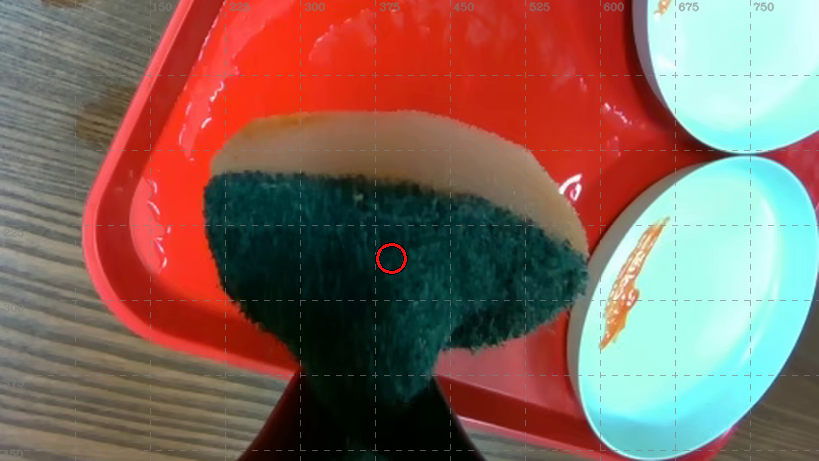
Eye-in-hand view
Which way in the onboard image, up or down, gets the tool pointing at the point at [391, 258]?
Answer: up
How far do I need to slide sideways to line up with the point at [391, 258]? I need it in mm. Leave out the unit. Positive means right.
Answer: 4
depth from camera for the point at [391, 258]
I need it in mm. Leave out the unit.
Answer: 68
